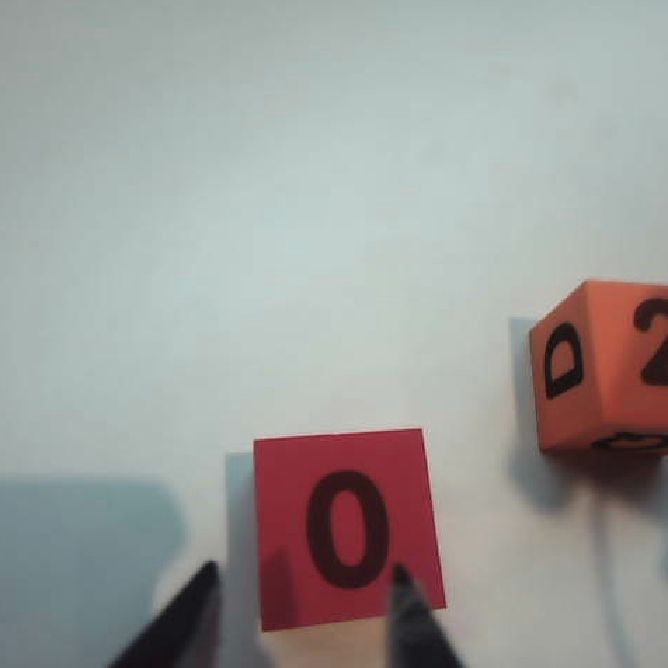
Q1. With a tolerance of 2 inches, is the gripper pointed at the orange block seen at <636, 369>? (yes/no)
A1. No.

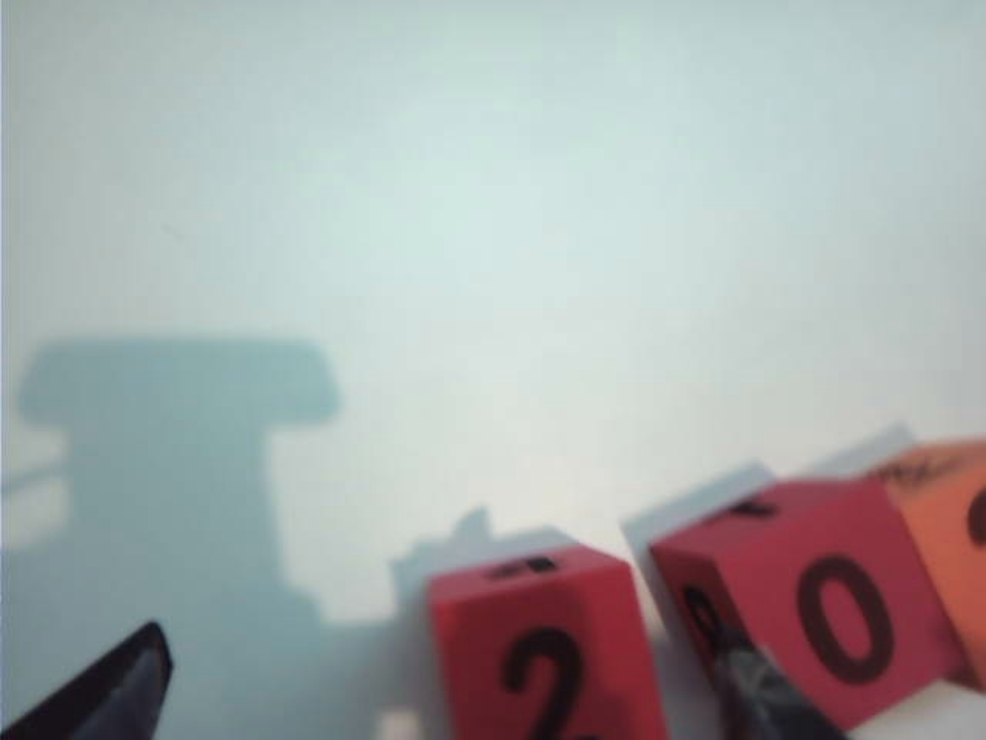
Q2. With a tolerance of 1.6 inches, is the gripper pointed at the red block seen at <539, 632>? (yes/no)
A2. No.

